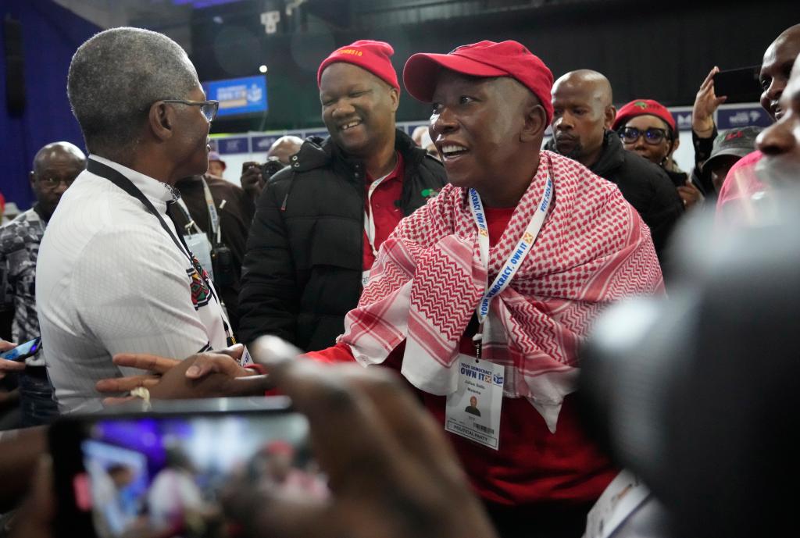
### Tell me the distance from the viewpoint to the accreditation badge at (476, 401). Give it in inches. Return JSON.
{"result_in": 67.4}

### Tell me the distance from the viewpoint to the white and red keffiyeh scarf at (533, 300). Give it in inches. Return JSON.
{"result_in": 68.0}

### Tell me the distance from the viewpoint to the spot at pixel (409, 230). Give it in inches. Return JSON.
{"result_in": 74.8}

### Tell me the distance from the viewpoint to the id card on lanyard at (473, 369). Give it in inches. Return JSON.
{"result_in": 68.1}

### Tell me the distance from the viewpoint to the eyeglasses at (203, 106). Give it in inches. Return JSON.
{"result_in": 74.0}

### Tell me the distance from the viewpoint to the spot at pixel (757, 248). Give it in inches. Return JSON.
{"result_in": 34.2}

